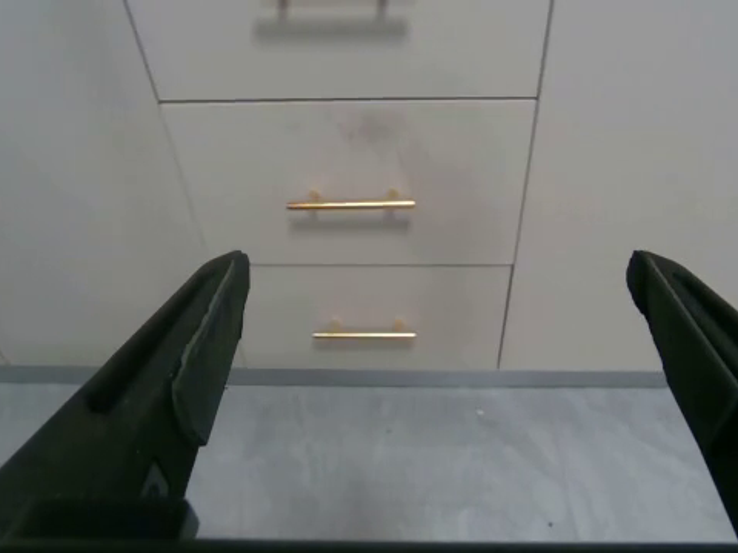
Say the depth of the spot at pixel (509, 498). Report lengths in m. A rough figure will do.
0.70
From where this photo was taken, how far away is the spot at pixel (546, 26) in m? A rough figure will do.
0.48
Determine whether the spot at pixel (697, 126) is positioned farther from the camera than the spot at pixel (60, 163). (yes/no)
No
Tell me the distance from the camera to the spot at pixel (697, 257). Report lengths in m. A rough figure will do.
0.67
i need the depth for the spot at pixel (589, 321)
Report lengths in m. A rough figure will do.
0.76
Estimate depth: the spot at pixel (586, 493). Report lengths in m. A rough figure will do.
0.69
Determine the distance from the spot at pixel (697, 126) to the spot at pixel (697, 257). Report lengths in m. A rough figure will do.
0.21
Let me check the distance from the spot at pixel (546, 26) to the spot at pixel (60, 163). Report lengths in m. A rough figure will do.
0.57
